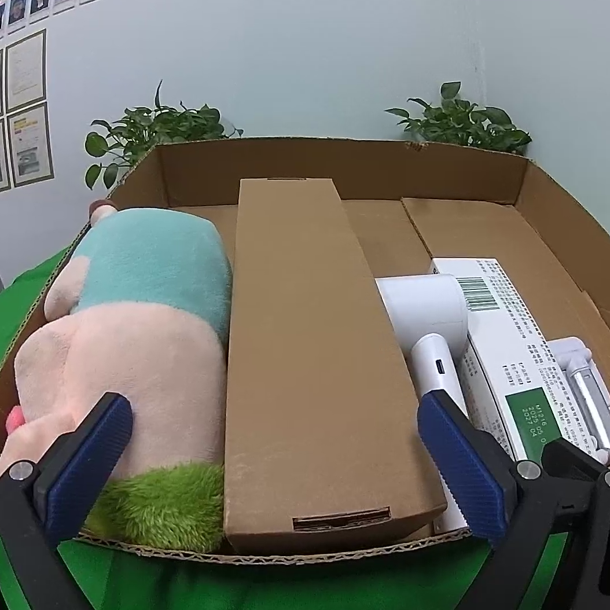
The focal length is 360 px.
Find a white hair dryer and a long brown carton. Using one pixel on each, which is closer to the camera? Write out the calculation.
White hair dryer: at (429, 330), depth ≈ 18.8 cm
Long brown carton: at (308, 353), depth ≈ 15.5 cm
Compare the depths: 15.5 < 18.8
Closer to the camera: long brown carton
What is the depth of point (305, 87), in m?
1.053
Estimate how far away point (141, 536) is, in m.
0.094
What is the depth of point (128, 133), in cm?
93.4
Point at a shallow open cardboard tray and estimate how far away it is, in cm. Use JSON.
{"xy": [348, 162], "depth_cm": 36.4}
